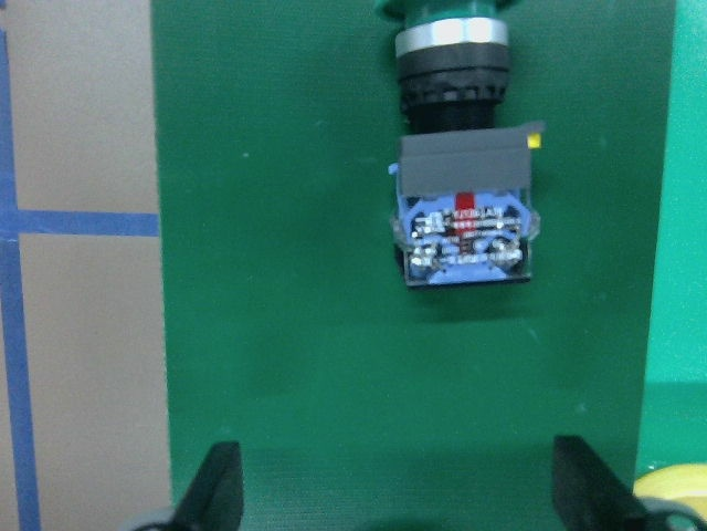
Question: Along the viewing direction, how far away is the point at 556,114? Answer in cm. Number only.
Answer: 14.8

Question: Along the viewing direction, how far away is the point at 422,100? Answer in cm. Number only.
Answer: 13.2

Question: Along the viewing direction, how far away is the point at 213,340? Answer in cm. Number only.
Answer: 15.6

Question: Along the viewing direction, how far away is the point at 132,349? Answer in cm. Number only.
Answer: 22.9

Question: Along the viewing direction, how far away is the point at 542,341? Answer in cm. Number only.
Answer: 15.7

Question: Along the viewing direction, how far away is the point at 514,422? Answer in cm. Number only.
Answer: 16.1

